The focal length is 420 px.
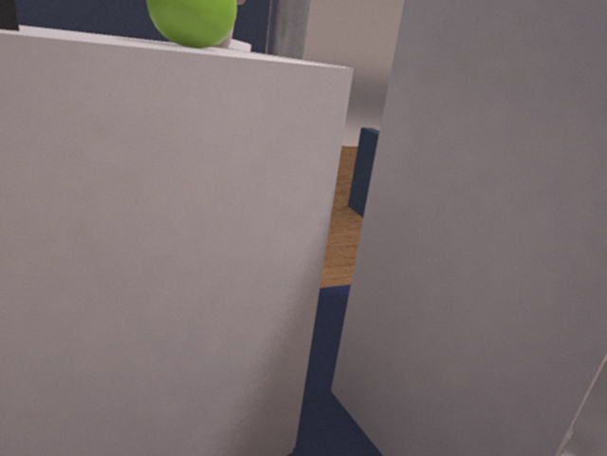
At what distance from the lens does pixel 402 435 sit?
470 millimetres

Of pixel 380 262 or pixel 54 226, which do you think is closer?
pixel 54 226

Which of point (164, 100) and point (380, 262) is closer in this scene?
point (164, 100)

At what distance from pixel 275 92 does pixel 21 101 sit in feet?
0.499

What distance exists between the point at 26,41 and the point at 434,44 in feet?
1.035

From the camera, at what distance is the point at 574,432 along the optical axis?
0.554 m

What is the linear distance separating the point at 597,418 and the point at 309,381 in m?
0.372

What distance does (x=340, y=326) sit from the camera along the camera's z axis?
735 millimetres

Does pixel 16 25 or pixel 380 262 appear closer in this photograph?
pixel 16 25

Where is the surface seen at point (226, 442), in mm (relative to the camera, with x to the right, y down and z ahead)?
(-76, 210, 409)

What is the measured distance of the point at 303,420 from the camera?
539 millimetres

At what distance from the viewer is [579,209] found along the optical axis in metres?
0.287

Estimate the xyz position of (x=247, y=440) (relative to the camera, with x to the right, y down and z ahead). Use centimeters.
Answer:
(-5.8, 21.9, 42.9)

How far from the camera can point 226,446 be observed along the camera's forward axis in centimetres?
41.2

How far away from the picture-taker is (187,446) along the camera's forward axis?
0.377 metres

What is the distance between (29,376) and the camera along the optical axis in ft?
0.859

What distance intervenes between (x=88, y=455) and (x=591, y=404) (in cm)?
57.5

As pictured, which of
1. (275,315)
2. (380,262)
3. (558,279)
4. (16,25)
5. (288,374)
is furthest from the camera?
(380,262)

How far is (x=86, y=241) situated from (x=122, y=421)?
0.156 m

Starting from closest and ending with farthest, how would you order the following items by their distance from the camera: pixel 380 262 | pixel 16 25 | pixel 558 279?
pixel 16 25 < pixel 558 279 < pixel 380 262

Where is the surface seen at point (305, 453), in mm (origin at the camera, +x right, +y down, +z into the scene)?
(3, 268, 495)

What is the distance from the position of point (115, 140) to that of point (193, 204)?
67 mm

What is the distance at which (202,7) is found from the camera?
30.5cm
